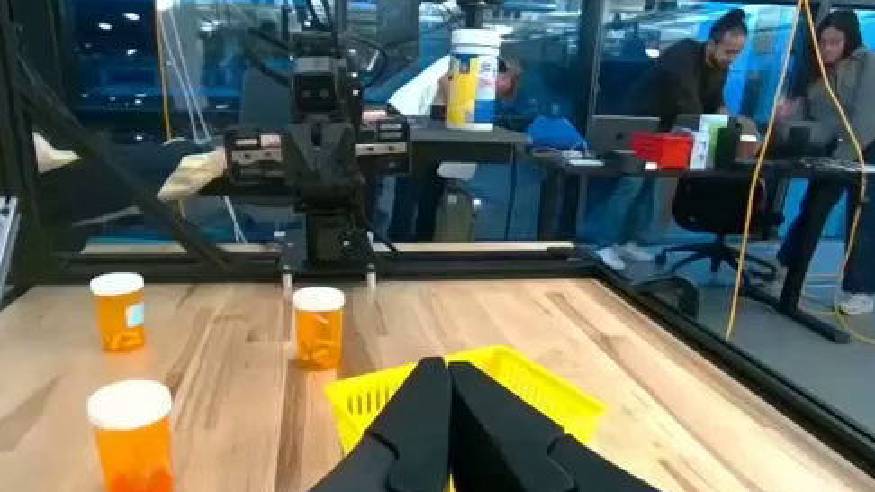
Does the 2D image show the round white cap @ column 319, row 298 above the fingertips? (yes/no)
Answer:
yes
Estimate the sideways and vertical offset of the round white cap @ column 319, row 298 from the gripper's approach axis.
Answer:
left: 83 mm, then down: 142 mm
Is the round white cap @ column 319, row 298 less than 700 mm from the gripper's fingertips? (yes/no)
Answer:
yes
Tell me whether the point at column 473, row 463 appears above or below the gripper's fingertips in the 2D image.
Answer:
below
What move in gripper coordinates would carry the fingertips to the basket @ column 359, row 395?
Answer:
left: 38 mm, then down: 153 mm, then forward: 244 mm
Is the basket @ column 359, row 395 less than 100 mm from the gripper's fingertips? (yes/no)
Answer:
no
